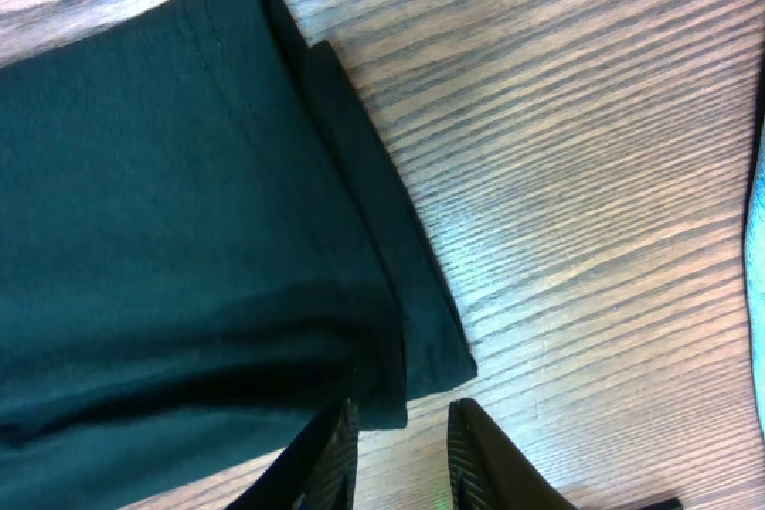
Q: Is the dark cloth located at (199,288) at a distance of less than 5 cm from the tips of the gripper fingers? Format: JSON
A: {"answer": false}
